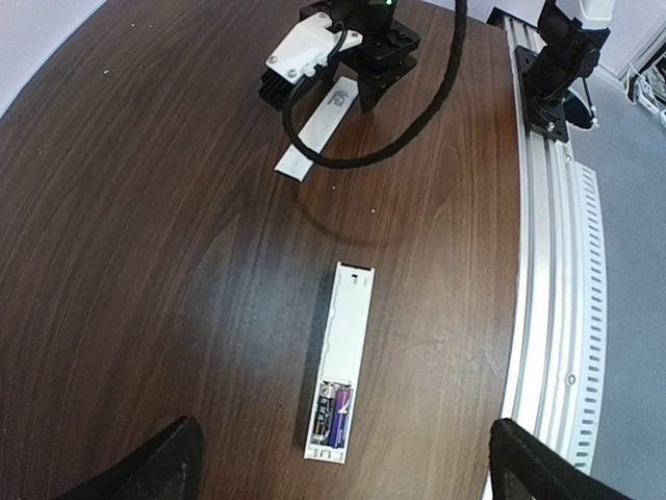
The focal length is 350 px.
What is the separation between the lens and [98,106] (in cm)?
32.5

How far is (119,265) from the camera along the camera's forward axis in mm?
270

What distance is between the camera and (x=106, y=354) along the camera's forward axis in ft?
0.799

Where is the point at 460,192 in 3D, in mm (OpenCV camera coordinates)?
(120, -69, 336)

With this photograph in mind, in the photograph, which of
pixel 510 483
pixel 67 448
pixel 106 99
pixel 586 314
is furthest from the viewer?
pixel 106 99

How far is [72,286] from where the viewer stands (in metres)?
0.257

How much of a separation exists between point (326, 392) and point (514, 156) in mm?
329

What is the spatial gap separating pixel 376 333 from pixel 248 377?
108 mm

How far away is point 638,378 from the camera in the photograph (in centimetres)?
28.9

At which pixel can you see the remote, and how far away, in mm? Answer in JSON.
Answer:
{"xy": [349, 345], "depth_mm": 251}

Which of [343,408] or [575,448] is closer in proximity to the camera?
[343,408]

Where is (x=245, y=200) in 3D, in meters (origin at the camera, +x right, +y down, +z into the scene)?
(-0.087, -0.054, 0.305)

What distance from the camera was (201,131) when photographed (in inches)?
12.80

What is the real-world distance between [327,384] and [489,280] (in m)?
0.177

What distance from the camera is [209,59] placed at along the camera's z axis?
1.194 ft

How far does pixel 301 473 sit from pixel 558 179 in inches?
16.26

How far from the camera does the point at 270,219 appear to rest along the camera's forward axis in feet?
0.990

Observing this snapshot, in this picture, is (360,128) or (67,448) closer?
(67,448)
